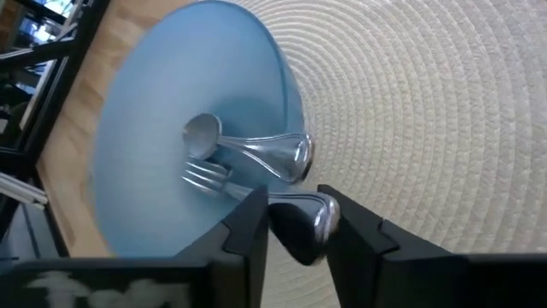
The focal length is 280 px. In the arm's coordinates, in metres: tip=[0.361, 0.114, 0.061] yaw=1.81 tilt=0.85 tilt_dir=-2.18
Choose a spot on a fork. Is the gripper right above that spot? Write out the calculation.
Fork: pixel (304, 212)
Where the gripper would land: (299, 199)
Gap right in the picture ≈ 0.013 m
Gap up in the picture ≈ -0.005 m
Picture right, in the arm's axes = (cos(yaw), sin(yaw)) = (cos(1.81), sin(1.81)) = (-0.237, 0.972)
Picture up, in the arm's axes = (-sin(yaw), cos(yaw)) = (-0.972, -0.237)
Move = gap right × picture right + gap up × picture up = 0.013 × (-0.237, 0.972) + (-0.005) × (-0.972, -0.237) = (0.002, 0.014) m
New position = tip + move = (0.361, 0.114) + (0.002, 0.014) = (0.363, 0.128) m
Length of the move = √(0.002² + 0.014²) = 0.014 m
Lined up (within 0.02 m)? 0.014 < 0.02, so yes
